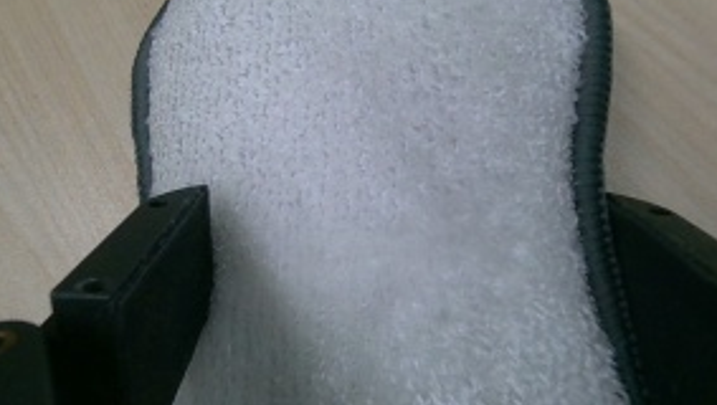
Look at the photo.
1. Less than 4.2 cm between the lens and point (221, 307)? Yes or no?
No
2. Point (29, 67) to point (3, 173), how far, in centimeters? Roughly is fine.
3 cm
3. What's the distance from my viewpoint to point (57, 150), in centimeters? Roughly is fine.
13 cm
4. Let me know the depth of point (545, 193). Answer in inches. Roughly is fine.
3 in
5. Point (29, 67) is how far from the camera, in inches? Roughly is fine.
5 in
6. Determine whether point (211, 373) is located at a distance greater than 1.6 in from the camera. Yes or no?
Yes
